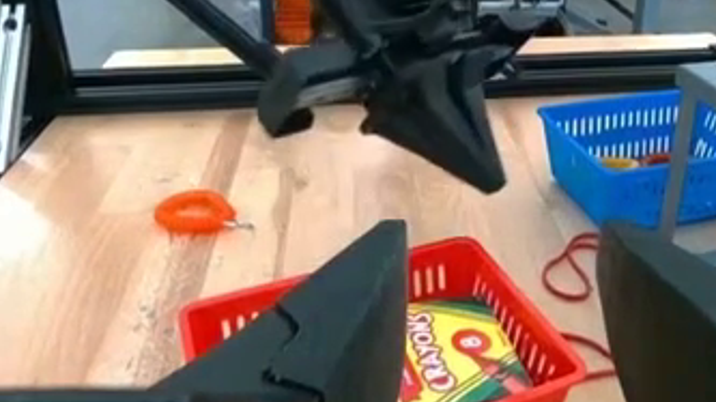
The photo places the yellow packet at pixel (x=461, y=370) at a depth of 12 inches.
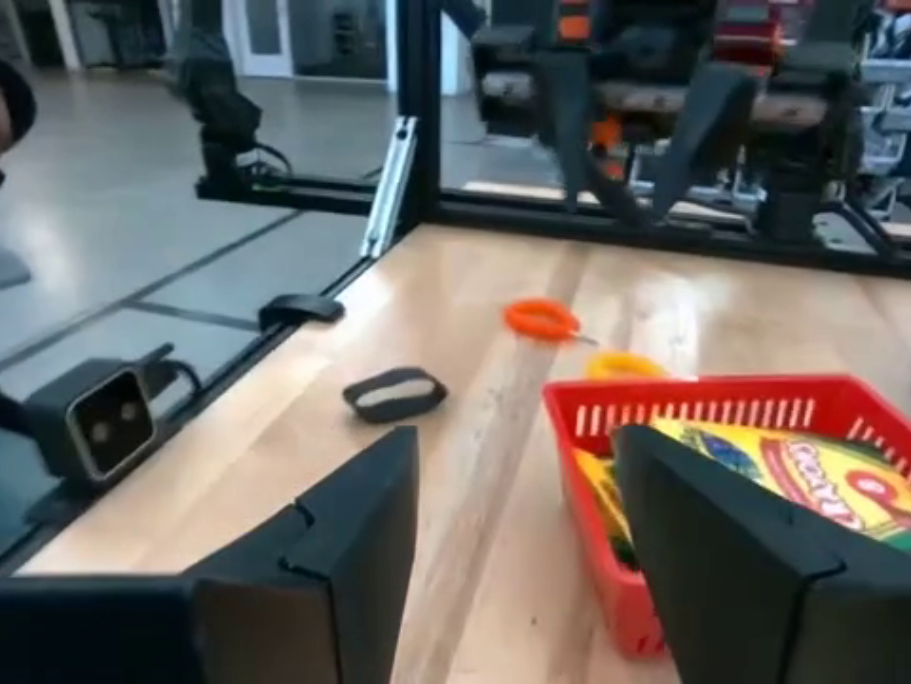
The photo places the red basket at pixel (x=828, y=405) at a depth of 11 inches.
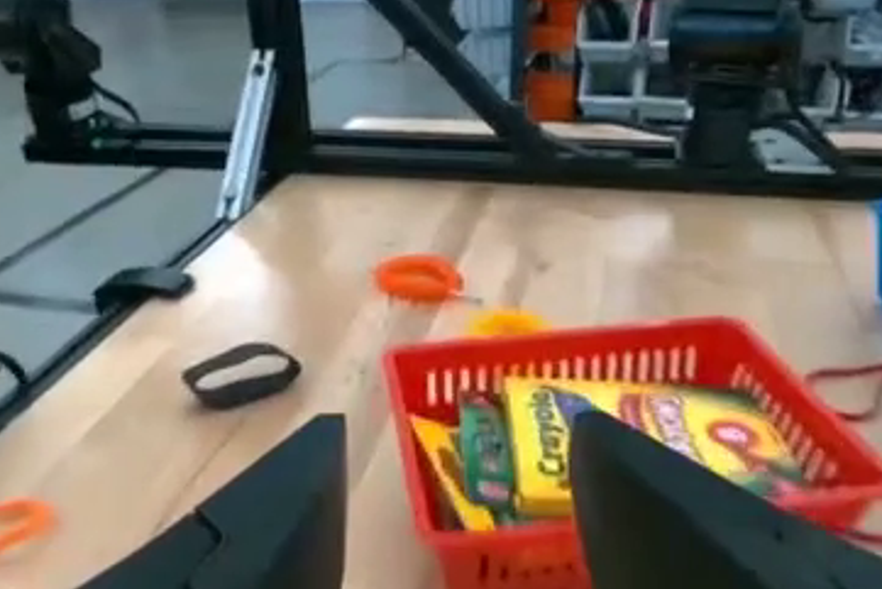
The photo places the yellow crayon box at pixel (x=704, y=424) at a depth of 11 inches.
